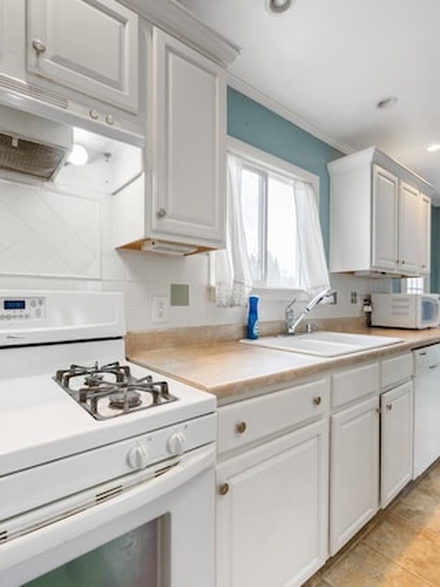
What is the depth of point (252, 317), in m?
1.882
